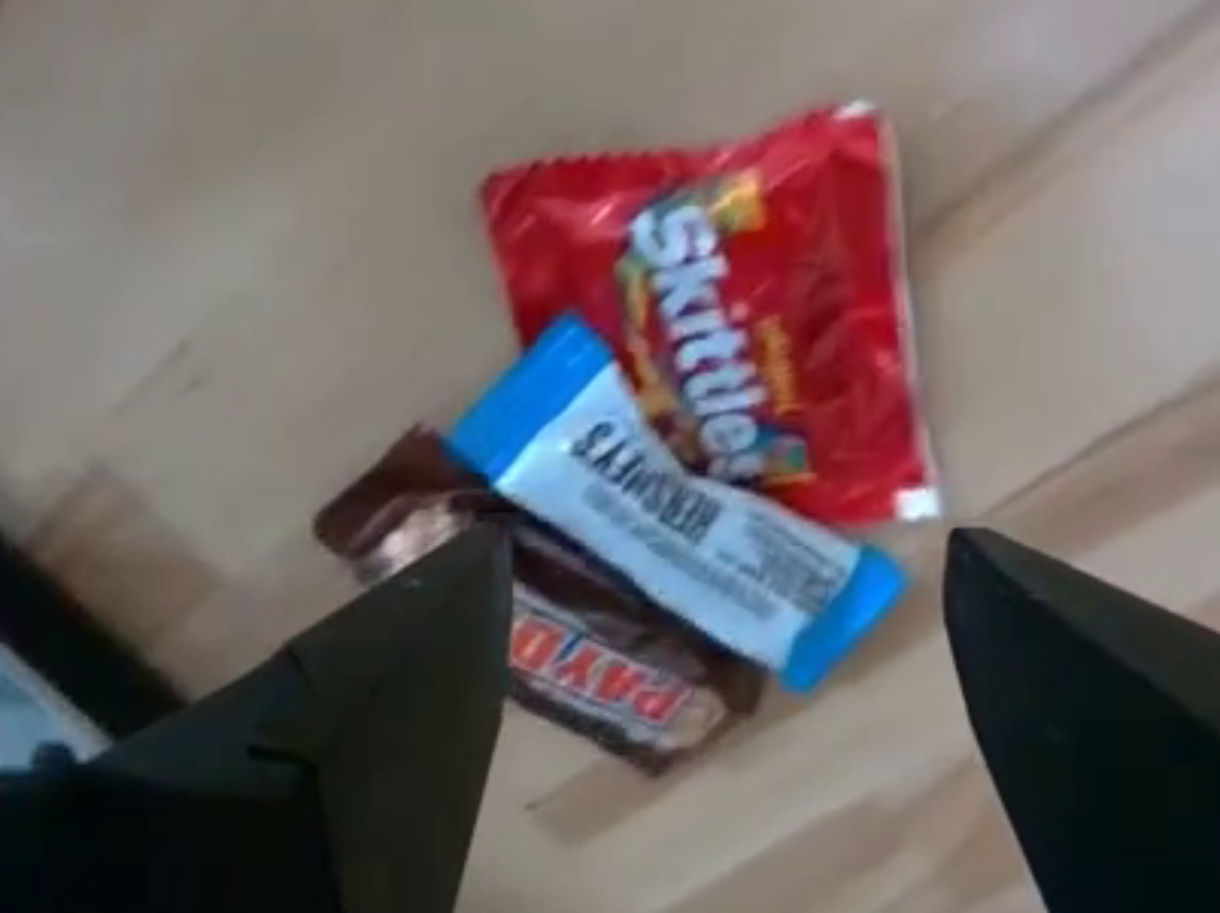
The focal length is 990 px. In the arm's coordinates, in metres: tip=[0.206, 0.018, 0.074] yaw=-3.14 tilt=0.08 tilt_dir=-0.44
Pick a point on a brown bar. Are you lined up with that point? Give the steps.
Brown bar: pixel (544, 638)
Going straight down, the gripper lands at: (730, 377)
Error right in the picture ~ -0.034 m
Error up in the picture ~ -0.051 m
Picture right, in the arm's axes = (cos(yaw), sin(yaw)) = (cos(-3.14), sin(-3.14)) = (-1.000, -0.002)
Picture up, in the arm's axes = (-sin(yaw), cos(yaw)) = (0.002, -1.000)
Move = error right * picture right + error up * picture up = -0.034 * (-1.000, -0.002) + (-0.051) * (0.002, -1.000) = (0.034, 0.051) m
Goal = tip + move = (0.206, 0.018) + (0.034, 0.051) = (0.240, 0.069) m
Length of the move = sqrt(0.034**2 + 0.051**2) = 0.061 m
Lined up (within 0.02 m)? 0.061 >= 0.02, so no
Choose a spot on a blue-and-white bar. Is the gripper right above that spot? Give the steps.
Blue-and-white bar: pixel (675, 501)
Going straight down, the gripper lands at: (730, 377)
Error right in the picture ~ -0.009 m
Error up in the picture ~ -0.022 m
Picture right, in the arm's axes = (cos(yaw), sin(yaw)) = (cos(-3.14), sin(-3.14)) = (-1.000, -0.002)
Picture up, in the arm's axes = (-sin(yaw), cos(yaw)) = (0.002, -1.000)
Move = error right * picture right + error up * picture up = -0.009 * (-1.000, -0.002) + (-0.022) * (0.002, -1.000) = (0.009, 0.022) m
Goal = tip + move = (0.206, 0.018) + (0.009, 0.022) = (0.215, 0.040) m
Length of the move = sqrt(0.009**2 + 0.022**2) = 0.024 m
Lined up (within 0.02 m)? 0.024 >= 0.02, so no
